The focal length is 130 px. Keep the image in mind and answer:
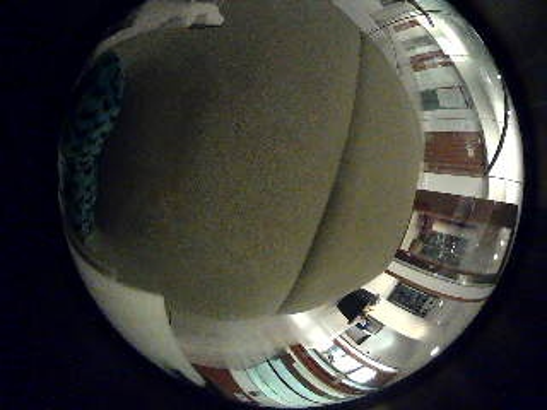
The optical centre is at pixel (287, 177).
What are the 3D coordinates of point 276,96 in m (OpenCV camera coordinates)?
(-0.013, -0.072, 0.108)

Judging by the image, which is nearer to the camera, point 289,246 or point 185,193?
point 185,193

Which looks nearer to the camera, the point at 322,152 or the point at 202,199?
the point at 202,199

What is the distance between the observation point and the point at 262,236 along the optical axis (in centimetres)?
11.6

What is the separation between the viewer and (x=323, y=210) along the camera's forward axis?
150 millimetres

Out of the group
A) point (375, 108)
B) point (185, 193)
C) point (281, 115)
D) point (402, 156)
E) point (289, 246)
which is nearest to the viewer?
point (185, 193)

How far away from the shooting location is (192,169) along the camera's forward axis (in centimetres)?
8.3

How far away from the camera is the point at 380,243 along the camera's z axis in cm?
26.4

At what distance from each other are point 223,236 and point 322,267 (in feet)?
0.509

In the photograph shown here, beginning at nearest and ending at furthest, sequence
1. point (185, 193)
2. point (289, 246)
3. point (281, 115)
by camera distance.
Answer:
point (185, 193) → point (281, 115) → point (289, 246)

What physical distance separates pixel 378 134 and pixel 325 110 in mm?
133

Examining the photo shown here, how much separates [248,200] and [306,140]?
80mm

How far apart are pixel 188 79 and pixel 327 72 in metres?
0.154

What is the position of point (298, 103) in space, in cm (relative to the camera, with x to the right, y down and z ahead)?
(0.9, -7.1, 11.9)

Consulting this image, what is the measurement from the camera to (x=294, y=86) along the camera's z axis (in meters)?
0.115

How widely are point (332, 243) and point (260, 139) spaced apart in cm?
16.8

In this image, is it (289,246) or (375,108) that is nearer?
(289,246)

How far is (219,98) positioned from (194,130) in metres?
0.033

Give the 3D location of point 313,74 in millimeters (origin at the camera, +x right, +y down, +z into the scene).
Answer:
(28, -116, 123)

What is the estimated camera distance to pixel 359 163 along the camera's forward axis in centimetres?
17.3

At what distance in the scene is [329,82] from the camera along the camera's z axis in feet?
0.442

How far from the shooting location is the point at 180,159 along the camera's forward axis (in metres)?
0.077

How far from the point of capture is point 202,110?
0.263 feet
